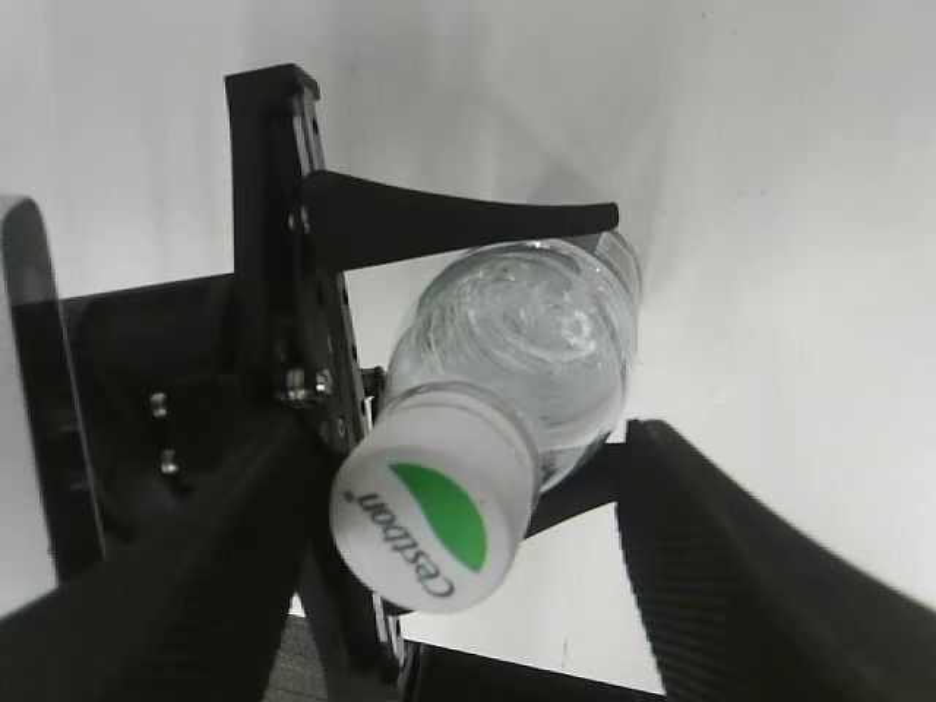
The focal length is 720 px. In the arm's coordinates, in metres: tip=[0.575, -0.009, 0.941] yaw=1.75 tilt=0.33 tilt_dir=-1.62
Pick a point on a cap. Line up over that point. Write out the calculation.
Cap: at (435, 503)
Spot straight below the gripper: (465, 474)
Offset right in the picture ≈ -0.001 m
Offset up in the picture ≈ 0.002 m
Picture right, in the arm's axes = (cos(yaw), sin(yaw)) = (cos(1.75), sin(1.75)) = (-0.178, 0.984)
Picture up, in the arm's axes = (-sin(yaw), cos(yaw)) = (-0.984, -0.178)
Move = offset right · picture right + offset up · picture up = -0.001 · (-0.178, 0.984) + 0.002 · (-0.984, -0.178) = (-0.002, -0.001) m
Goal = tip + move = (0.575, -0.009) + (-0.002, -0.001) = (0.573, -0.010) m
Distance to move = √((-0.002)² + (-0.001)²) = 0.002 m
Lined up already (within 0.02 m)? 0.002 < 0.02, so yes
